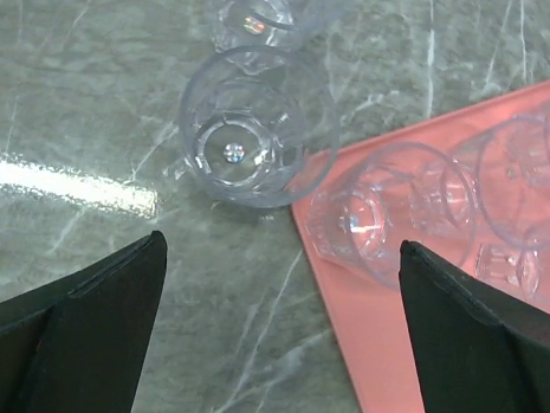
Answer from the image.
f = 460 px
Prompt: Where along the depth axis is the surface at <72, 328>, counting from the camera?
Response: The surface at <72, 328> has a depth from the camera of 9.4 cm.

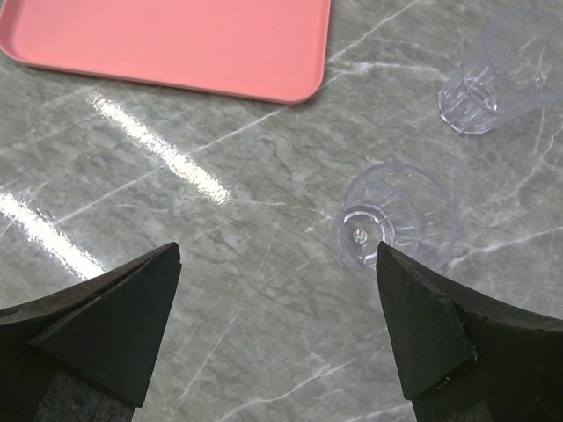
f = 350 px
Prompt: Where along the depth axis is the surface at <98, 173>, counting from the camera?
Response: The surface at <98, 173> has a depth from the camera of 31.2 cm.

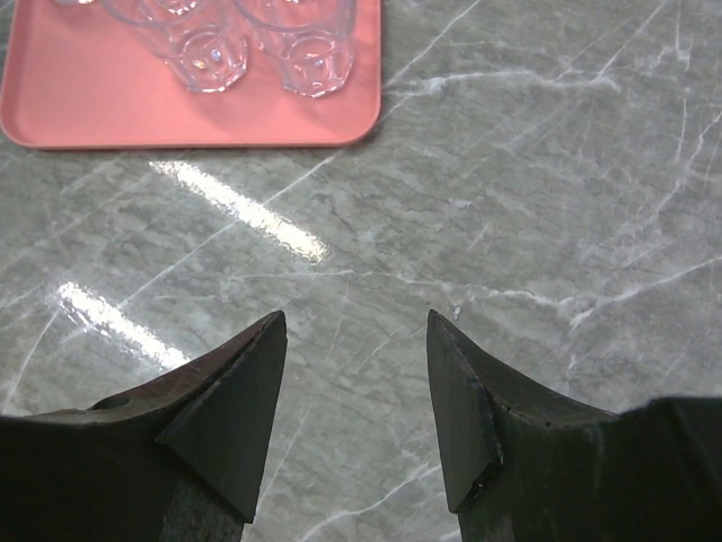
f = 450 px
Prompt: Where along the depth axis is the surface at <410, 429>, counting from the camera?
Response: The surface at <410, 429> has a depth from the camera of 31.5 cm.

